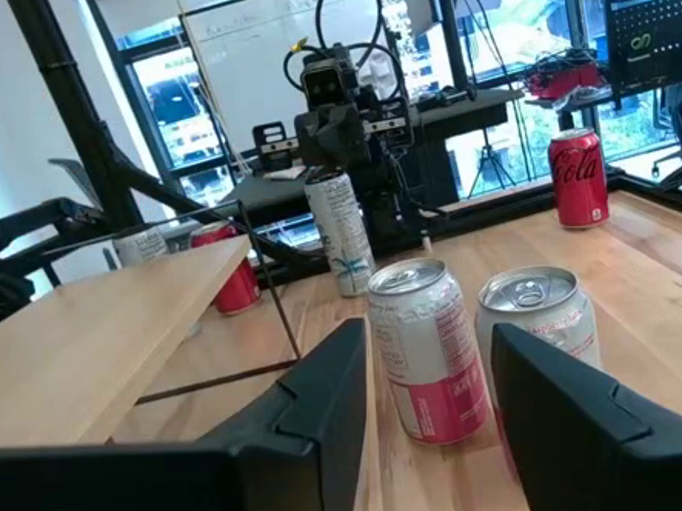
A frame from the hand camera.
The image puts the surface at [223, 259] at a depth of 40.4cm.
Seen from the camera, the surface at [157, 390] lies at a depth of 56.2cm.
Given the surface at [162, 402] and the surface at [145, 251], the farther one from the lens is the surface at [145, 251].
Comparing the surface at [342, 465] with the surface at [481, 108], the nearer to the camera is the surface at [342, 465].
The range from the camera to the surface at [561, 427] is 7.0cm.
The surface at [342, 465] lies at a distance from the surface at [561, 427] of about 3.3cm.
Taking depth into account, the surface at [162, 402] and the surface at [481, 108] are 93.1cm apart.
